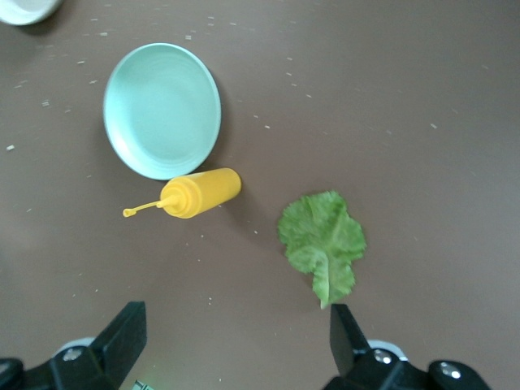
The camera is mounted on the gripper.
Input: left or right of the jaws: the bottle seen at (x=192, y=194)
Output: left
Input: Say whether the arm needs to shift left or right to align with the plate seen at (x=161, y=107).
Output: left
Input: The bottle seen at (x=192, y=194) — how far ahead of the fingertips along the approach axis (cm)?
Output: 18.1cm
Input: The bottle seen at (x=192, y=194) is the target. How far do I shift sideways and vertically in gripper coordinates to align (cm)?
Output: left 6.3cm; up 4.1cm
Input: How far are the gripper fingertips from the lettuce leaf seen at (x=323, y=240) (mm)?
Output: 298mm
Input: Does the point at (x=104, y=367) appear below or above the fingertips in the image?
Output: below
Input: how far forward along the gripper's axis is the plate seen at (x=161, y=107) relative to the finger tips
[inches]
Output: 13.6in
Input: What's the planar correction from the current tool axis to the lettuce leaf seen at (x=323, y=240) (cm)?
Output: right 10.1cm; down 3.4cm
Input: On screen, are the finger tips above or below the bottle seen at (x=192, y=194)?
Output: below
